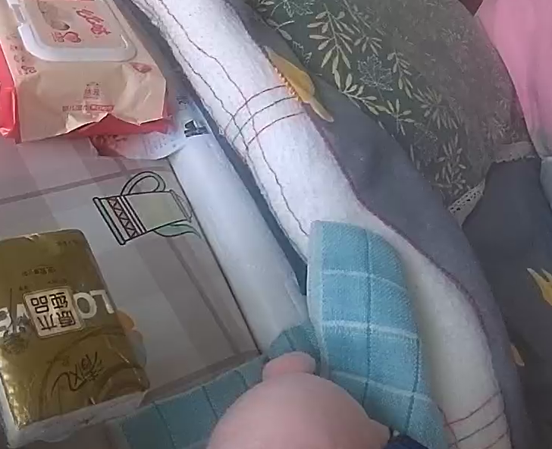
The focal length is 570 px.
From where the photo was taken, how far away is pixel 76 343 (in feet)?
0.60

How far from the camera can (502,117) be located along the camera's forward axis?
64.7 centimetres

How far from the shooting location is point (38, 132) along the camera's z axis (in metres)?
0.33

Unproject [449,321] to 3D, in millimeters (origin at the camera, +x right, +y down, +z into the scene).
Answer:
(102, 52, 317)

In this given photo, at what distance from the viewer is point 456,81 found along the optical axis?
0.56m

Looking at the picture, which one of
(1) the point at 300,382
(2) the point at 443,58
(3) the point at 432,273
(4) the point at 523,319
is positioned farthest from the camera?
(2) the point at 443,58

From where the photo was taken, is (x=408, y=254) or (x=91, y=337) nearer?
(x=91, y=337)

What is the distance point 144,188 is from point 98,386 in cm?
20.6

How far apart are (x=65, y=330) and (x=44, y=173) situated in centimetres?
18.6

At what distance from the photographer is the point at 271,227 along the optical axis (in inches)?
14.27

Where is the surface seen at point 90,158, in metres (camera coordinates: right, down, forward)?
(-0.122, -0.047, 0.364)

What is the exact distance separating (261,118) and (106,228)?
0.390ft

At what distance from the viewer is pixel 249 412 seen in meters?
0.23

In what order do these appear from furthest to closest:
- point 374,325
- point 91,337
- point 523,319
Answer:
point 523,319 → point 374,325 → point 91,337

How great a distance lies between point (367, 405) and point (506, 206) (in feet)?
1.21

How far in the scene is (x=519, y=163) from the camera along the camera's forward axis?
2.218ft

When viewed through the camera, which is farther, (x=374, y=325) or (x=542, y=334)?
(x=542, y=334)

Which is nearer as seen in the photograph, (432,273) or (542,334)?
(432,273)

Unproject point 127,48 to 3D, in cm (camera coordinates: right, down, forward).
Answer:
(-9.6, -12.5, 37.1)

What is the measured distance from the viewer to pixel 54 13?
363mm

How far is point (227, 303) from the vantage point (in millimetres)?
340

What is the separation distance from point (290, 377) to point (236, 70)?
0.682ft

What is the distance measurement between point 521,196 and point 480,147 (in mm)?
129
